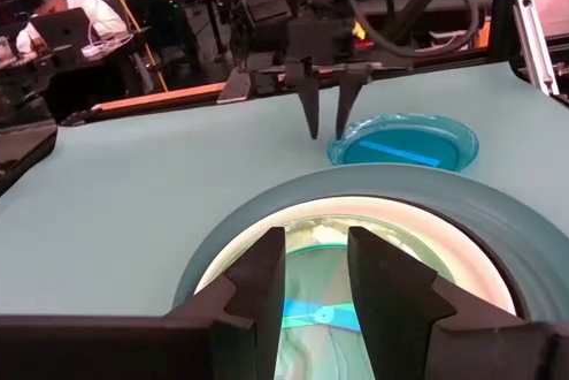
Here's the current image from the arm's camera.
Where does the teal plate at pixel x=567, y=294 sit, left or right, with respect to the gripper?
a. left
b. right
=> b.
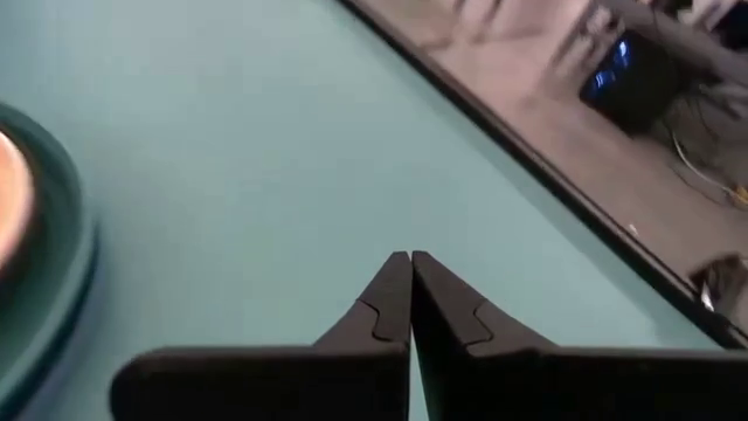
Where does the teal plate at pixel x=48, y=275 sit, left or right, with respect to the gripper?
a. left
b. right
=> a.
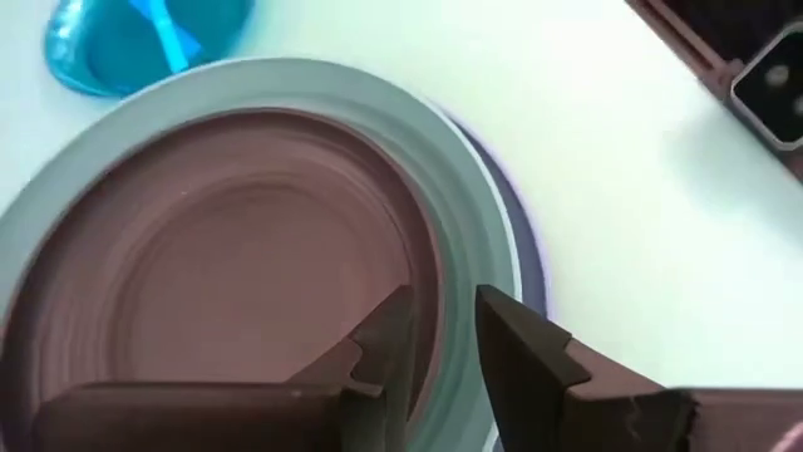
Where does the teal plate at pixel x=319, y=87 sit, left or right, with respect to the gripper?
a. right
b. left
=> b.
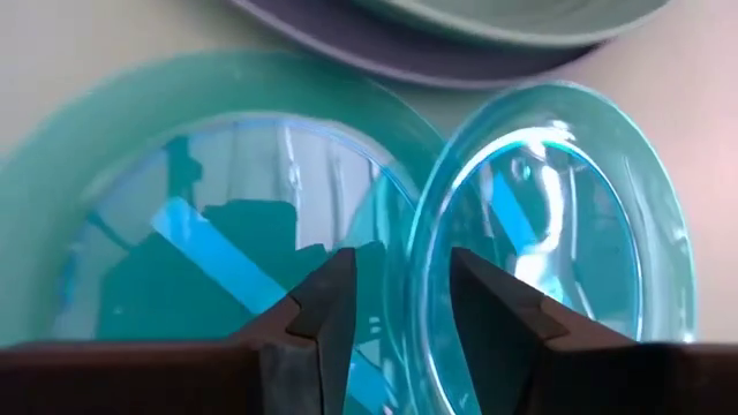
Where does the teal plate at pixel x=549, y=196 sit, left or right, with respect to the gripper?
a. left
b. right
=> b.
